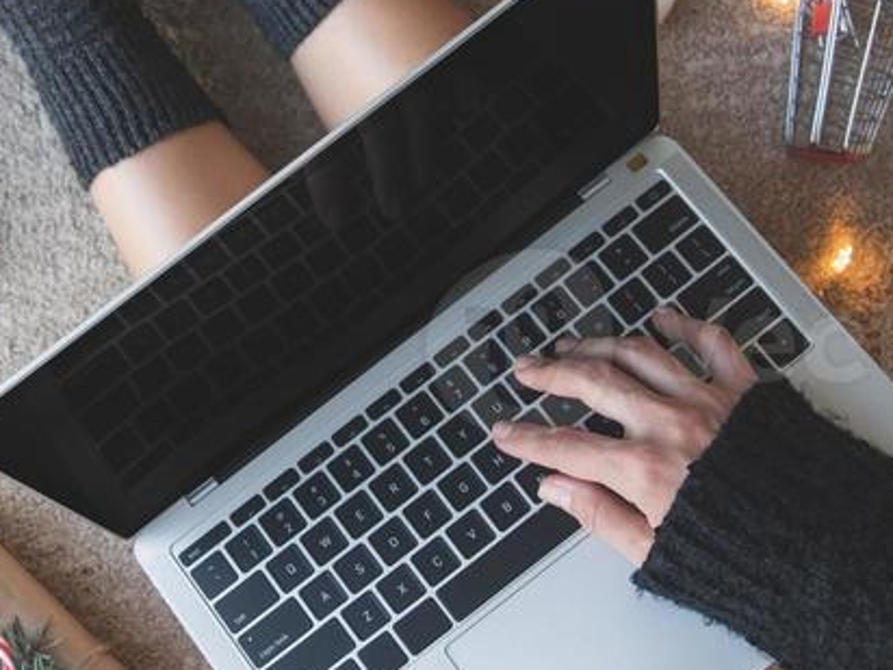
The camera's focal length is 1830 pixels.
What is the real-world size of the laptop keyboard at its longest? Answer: 0.271m.
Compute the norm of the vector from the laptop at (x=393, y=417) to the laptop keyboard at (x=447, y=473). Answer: 0.034m.
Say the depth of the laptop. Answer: 0.794m.
